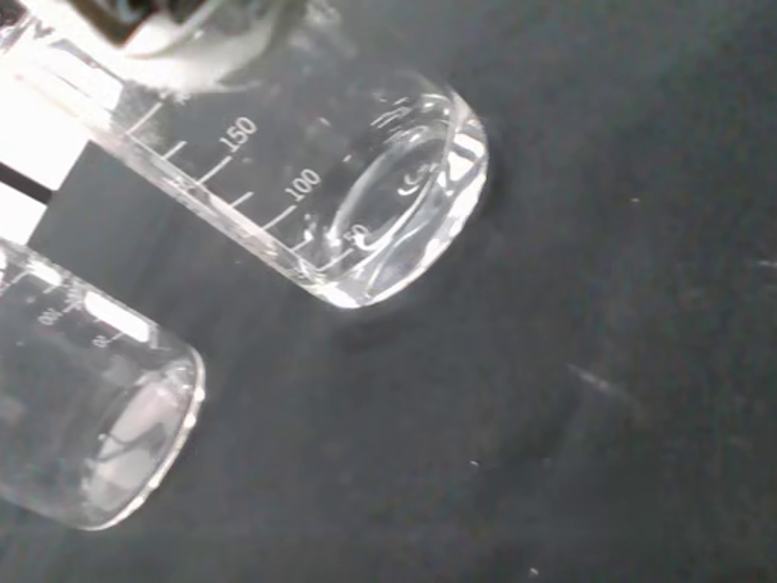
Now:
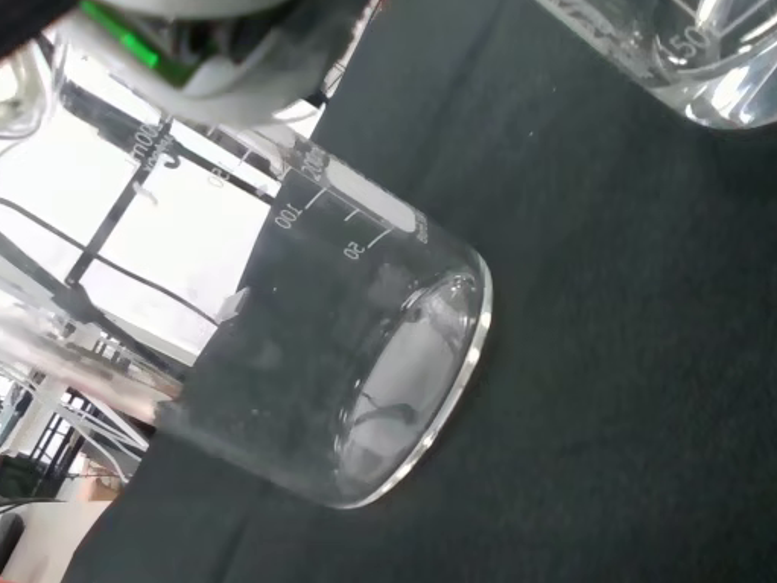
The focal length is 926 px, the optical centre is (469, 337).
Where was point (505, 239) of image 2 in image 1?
[215, 340]
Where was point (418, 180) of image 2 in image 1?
[154, 271]
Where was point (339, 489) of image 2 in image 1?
[87, 517]
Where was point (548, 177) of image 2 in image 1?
[245, 300]
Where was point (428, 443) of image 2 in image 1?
[154, 485]
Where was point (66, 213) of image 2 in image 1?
out of view
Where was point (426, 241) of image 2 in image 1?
[156, 346]
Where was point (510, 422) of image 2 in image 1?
[207, 473]
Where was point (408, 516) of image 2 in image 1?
[136, 535]
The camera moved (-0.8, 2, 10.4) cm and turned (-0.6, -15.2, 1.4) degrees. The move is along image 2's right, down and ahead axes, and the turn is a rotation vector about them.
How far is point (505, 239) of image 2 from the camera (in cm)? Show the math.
Same point in image 1: (215, 340)
Lens distortion: small
With the camera's turn undone = (215, 340) rotated by (0.6, 15.2, -1.4) degrees = (467, 333)
Parallax in y = 333 − 239 = 94 px
Pixels from centre = 333 − 337 = -4 px
Depth = (focal length × move down − pixels from centre × move ahead) / parallax = (926 × 2 − (-4) × 10.4) / 94 = (1852 − (-41.6)) / 94 = 1893.6 / 94 = 20.1 cm
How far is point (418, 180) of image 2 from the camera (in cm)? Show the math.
Same point in image 1: (154, 271)
Lens distortion: small
With the camera's turn undone = (154, 271) rotated by (0.6, 15.2, -1.4) degrees = (409, 269)
Parallax in y = 269 − 180 = 89 px
Pixels from centre = 269 − 337 = -68 px
Depth = (focal length × move down − pixels from centre × move ahead) / parallax = (926 × 2 − (-68) × 10.4) / 89 = (1852 − (-707.2)) / 89 = 2559.2 / 89 = 28.8 cm
